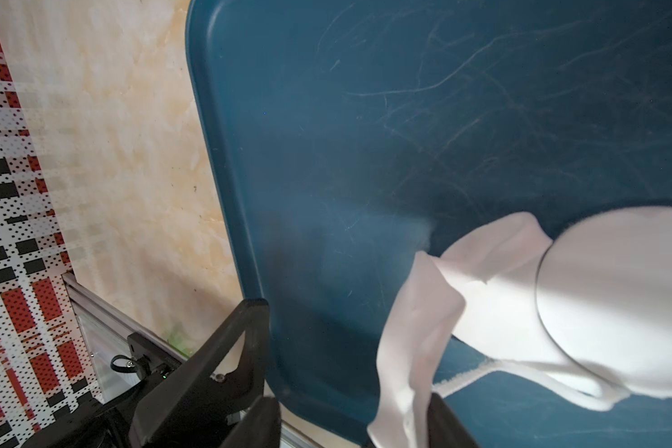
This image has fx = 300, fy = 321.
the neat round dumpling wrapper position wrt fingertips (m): 0.107 to the right / 0.025 up / 0.025 forward
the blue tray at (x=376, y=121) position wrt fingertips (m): 0.014 to the right / 0.073 up / 0.089 forward
